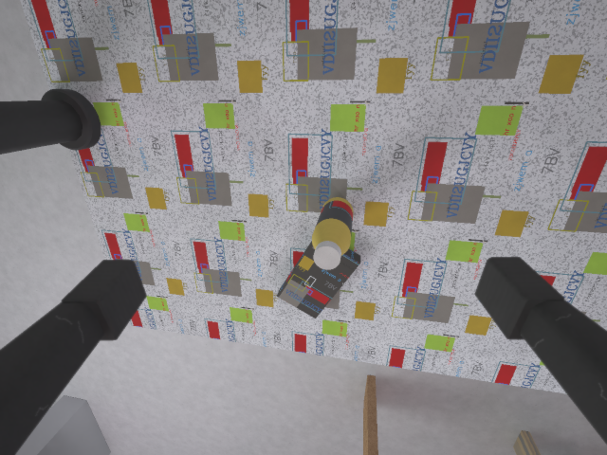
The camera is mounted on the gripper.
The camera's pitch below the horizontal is 63°.
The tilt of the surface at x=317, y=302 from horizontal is 0°.
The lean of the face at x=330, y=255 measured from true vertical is 90°.
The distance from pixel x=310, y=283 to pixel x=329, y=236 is 7 in.
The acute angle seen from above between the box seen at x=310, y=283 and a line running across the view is 61°.
